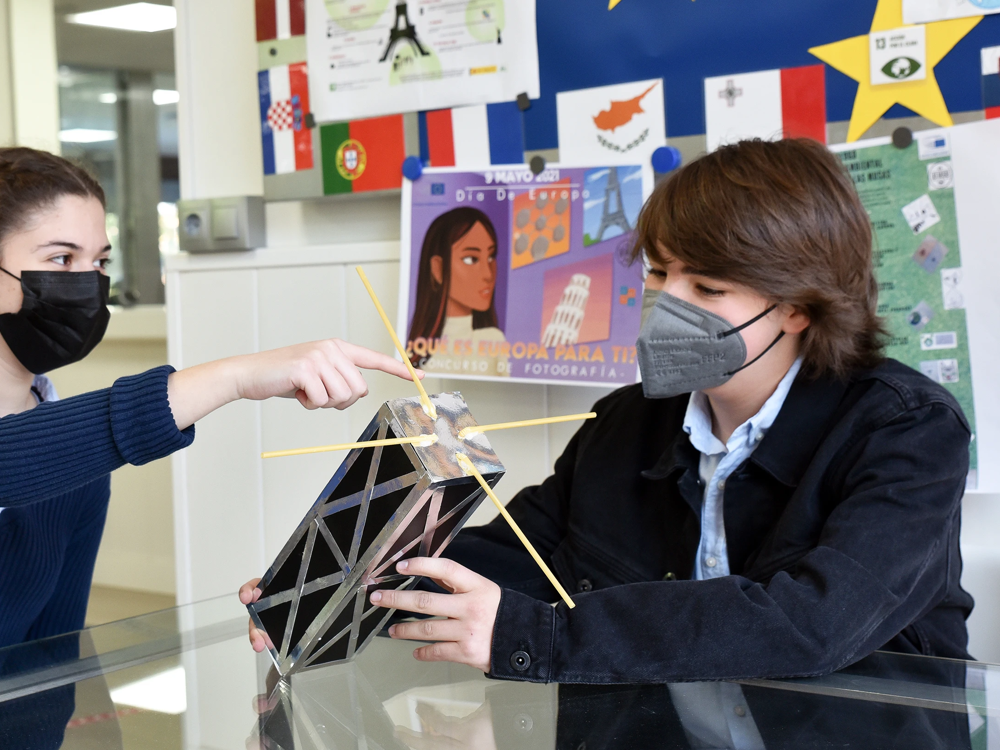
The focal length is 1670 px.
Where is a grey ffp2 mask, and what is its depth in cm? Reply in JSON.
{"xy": [690, 348], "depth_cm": 161.2}
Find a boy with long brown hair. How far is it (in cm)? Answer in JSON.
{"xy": [728, 465], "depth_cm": 164.3}
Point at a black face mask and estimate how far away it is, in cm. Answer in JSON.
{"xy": [56, 318], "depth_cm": 179.6}
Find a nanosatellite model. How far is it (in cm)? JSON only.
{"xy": [379, 522], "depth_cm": 130.9}
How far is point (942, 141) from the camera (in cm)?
184.6
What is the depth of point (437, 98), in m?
2.22
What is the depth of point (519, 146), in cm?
216.1
